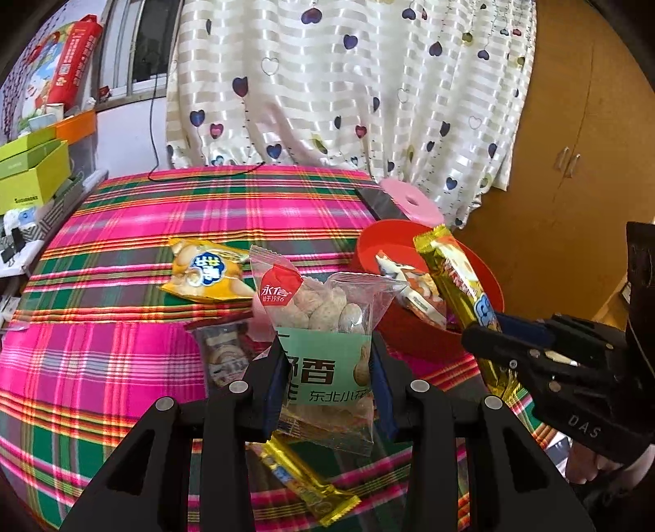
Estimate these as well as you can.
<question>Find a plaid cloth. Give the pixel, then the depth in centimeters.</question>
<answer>column 122, row 368, 17.1 centimeters</answer>
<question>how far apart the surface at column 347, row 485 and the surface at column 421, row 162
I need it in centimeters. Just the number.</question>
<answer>93.0</answer>
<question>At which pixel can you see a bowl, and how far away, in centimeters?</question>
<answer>column 412, row 331, 23.2 centimeters</answer>
